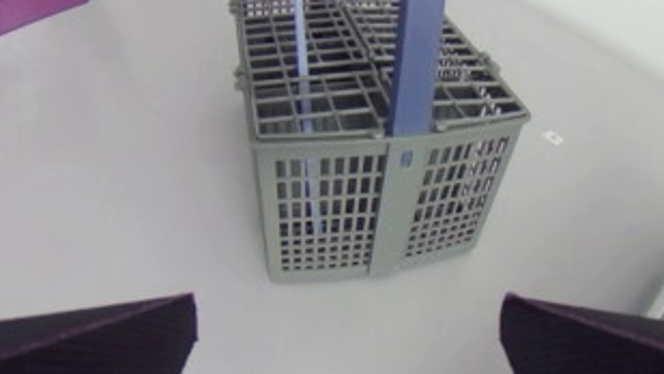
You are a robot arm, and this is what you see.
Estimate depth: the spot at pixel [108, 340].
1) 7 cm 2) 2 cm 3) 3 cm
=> 1
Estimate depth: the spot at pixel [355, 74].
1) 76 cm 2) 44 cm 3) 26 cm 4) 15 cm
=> 3
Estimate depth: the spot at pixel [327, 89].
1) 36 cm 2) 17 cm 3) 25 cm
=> 3
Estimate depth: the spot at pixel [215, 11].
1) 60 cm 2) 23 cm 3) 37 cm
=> 1
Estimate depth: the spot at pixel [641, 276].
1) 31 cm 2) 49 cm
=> 1
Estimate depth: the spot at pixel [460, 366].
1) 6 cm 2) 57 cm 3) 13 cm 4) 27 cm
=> 4
